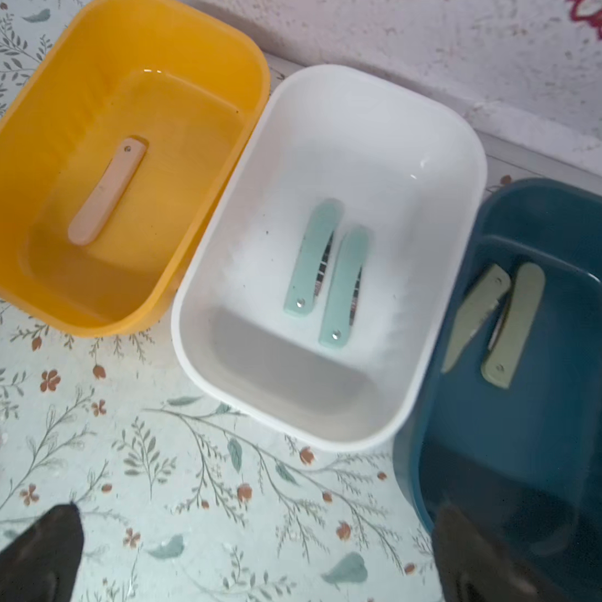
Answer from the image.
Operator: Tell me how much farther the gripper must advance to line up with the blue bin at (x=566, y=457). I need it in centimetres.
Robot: 15.1
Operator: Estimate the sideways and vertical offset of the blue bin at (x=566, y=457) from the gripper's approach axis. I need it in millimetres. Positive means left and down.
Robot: [-237, 129]
